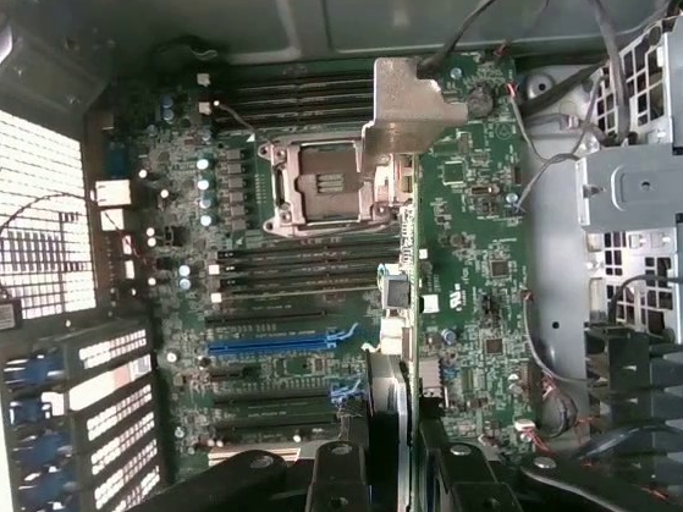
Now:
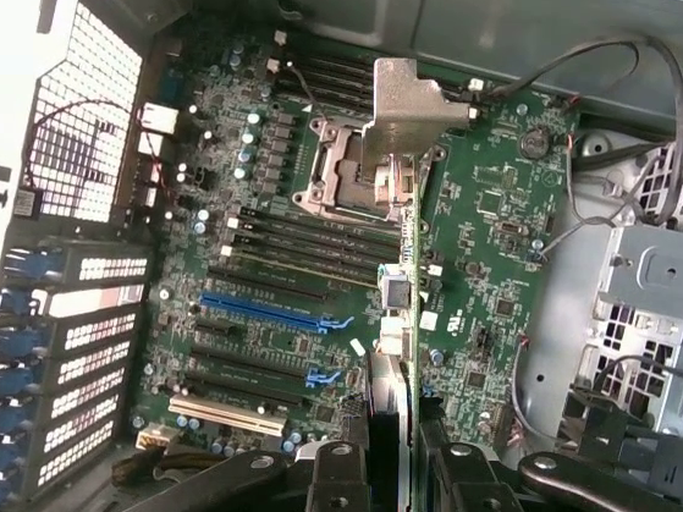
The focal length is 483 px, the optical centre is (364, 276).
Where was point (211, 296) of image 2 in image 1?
[217, 344]
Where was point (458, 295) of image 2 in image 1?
[451, 270]
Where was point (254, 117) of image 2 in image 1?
[203, 163]
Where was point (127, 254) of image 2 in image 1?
[124, 331]
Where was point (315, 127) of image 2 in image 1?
[264, 153]
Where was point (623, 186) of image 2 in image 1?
[578, 115]
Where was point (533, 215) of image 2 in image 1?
[499, 171]
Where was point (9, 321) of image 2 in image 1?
[28, 431]
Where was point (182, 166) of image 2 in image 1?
[150, 231]
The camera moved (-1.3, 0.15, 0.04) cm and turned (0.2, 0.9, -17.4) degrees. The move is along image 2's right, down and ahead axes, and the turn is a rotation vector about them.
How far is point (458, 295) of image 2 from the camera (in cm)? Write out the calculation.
In image 1: (451, 270)
Lens distortion: small
With the camera's turn undone = (451, 270) rotated by (-0.2, -0.9, 17.4) degrees = (441, 297)
Shift in x = 441 - 458 = -17 px
Pixels from centre = 441 - 364 = 77 px
Depth = (focal length × move right - pixels from centre × move ahead) / shift = (483 × (-1.3) - 77 × 0.04) / (-17) = (-627.9 - 3.08) / (-17) = -630.98 / (-17) = 37.1 cm
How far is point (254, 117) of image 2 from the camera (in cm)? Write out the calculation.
In image 1: (203, 163)
Lens distortion: small
With the camera's turn undone = (203, 163) rotated by (-0.2, -0.9, 17.4) degrees = (236, 120)
Shift in x = 236 - 254 = -18 px
Pixels from centre = 236 - 364 = -128 px
Depth = (focal length × move right - pixels from centre × move ahead) / shift = (483 × (-1.3) - (-128) × 0.04) / (-18) = (-627.9 - (-5.12)) / (-18) = -622.78 / (-18) = 34.6 cm
